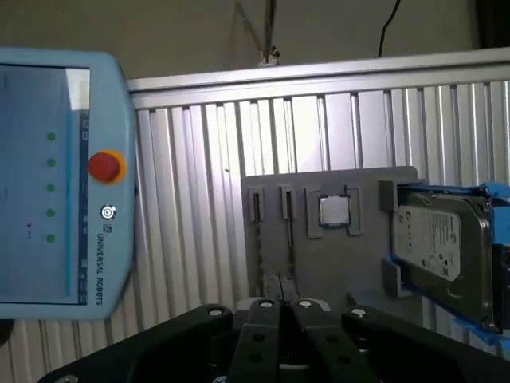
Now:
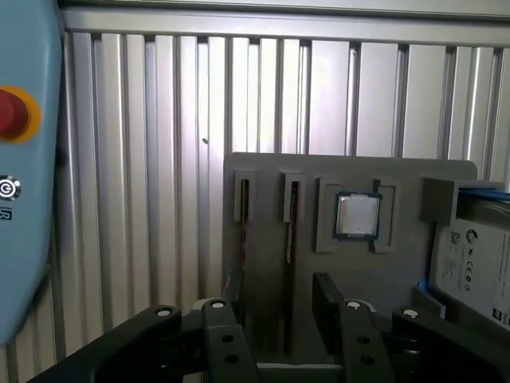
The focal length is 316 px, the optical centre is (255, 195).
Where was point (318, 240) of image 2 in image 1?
[309, 230]
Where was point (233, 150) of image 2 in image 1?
[246, 174]
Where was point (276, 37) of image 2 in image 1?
[267, 98]
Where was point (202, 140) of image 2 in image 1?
[224, 170]
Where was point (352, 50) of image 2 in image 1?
[320, 100]
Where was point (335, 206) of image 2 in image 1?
[318, 205]
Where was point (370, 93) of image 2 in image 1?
[335, 127]
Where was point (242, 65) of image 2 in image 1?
[247, 118]
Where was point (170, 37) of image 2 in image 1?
[199, 106]
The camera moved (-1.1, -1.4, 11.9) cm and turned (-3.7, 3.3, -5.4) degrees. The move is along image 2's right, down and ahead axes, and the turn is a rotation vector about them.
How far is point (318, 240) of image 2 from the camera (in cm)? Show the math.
Same point in image 1: (309, 230)
Lens distortion: small
Without the rotation = (309, 230) rotated by (3.7, -3.3, 5.4) degrees = (288, 213)
Disparity in x = 288 − 318 = -30 px
Pixels from centre = 288 − 255 = 33 px
Depth = (focal length × move right − pixels from centre × move ahead) / disparity = (316 × (-1.1) − 33 × 11.9) / (-30) = (-347.6 − 392.7) / (-30) = -740.3 / (-30) = 24.7 cm
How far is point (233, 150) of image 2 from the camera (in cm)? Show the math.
Same point in image 1: (246, 174)
Lens distortion: small
Without the rotation = (246, 174) rotated by (3.7, -3.3, 5.4) degrees = (231, 152)
Disparity in x = 231 − 233 = -2 px, too small to triangulate
Depth by eye ≈ 25.0 cm
